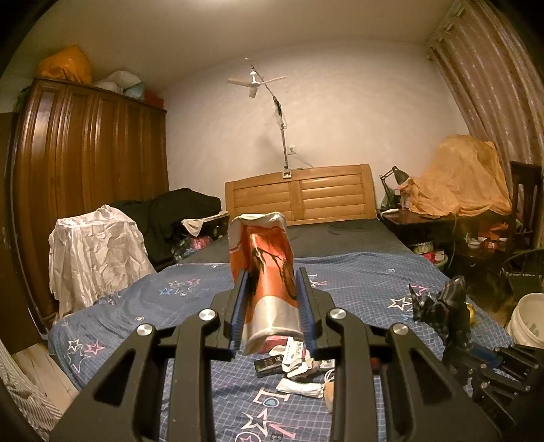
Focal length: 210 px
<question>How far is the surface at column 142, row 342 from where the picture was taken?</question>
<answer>5 centimeters.</answer>
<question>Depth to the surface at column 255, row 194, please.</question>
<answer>212 centimeters.</answer>
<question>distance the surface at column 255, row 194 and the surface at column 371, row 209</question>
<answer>116 centimeters.</answer>
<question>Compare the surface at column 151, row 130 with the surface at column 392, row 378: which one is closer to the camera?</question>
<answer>The surface at column 392, row 378.</answer>
